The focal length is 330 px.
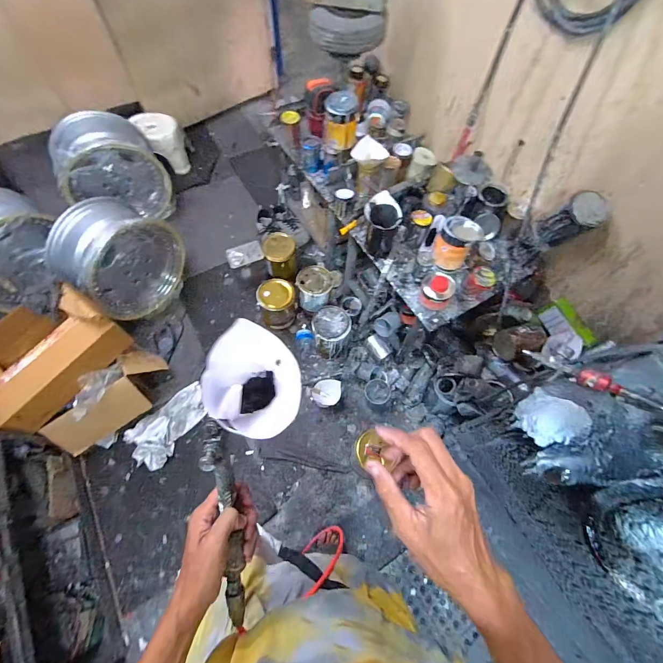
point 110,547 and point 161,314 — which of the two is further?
point 161,314

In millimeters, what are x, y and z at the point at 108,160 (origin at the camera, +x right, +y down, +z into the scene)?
(-984, -758, 1474)

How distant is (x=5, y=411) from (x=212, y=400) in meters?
1.20

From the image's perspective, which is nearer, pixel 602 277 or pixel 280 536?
pixel 602 277

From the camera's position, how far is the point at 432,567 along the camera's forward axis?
0.954ft

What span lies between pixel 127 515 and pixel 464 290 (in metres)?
1.44

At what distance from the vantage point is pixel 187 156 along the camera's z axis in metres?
1.95

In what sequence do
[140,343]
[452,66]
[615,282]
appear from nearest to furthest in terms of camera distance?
1. [615,282]
2. [452,66]
3. [140,343]

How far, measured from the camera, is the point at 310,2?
39.52 inches

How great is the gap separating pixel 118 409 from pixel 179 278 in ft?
2.11

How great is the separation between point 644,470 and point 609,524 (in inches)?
9.54

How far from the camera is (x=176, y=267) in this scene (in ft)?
5.14

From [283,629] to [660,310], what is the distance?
1.19 metres

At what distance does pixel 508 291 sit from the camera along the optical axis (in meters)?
1.07

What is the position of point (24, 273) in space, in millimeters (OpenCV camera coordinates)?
(-1292, -245, 1405)

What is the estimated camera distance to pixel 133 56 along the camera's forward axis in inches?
67.65

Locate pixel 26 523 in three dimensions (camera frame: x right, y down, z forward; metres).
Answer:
(-0.995, 0.629, 1.090)

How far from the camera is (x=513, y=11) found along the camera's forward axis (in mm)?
881

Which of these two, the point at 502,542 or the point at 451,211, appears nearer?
the point at 451,211

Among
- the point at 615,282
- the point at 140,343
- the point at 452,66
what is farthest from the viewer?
the point at 140,343

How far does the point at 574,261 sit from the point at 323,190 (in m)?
0.88

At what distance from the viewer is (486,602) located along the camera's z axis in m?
0.28

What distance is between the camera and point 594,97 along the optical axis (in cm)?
82.6
